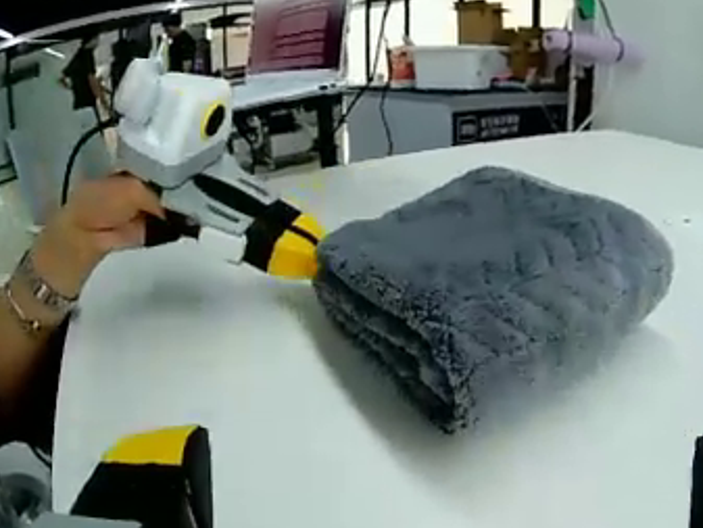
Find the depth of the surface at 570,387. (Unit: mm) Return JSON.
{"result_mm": 213}
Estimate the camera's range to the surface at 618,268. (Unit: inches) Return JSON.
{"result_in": 7.3}
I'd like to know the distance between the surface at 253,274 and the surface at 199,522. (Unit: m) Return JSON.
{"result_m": 0.306}
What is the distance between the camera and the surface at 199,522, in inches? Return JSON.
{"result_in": 3.3}
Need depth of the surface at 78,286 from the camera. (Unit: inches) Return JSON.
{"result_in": 12.1}
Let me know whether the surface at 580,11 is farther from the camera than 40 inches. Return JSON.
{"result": true}
